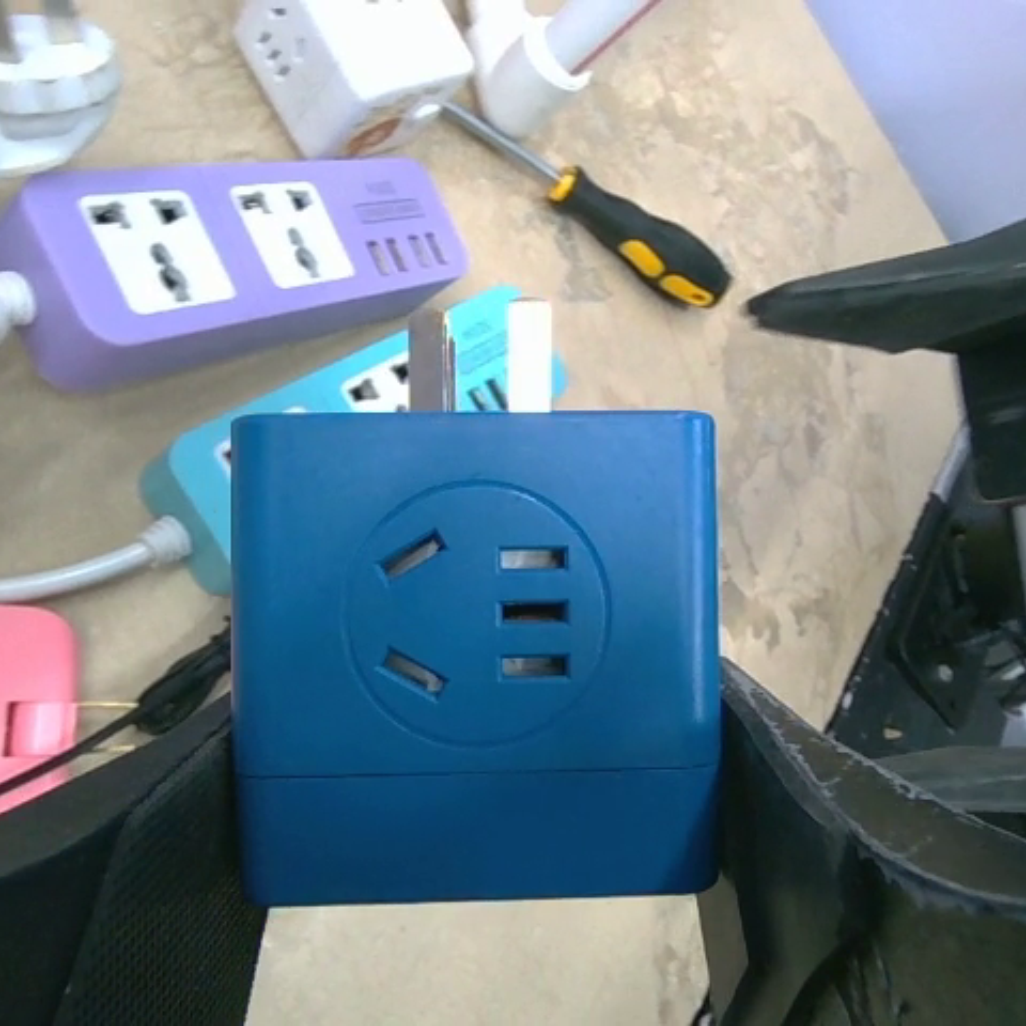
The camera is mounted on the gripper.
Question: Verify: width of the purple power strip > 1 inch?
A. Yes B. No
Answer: A.

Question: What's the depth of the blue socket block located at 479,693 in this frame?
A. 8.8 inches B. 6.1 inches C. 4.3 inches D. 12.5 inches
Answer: C.

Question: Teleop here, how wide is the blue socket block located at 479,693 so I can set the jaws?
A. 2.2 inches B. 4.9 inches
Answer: A.

